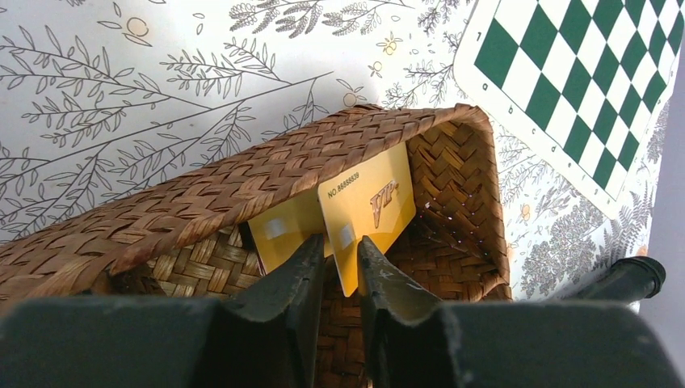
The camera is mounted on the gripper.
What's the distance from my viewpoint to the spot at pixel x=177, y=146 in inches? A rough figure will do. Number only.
6
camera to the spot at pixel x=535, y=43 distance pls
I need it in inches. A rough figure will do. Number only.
11
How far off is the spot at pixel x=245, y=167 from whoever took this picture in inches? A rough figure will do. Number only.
6
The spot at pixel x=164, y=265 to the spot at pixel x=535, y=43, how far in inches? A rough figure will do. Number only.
12
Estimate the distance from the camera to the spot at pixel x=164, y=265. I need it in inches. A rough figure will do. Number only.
6
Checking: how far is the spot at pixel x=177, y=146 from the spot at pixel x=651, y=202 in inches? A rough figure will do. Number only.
23
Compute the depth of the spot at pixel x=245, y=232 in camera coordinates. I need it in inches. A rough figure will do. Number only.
7
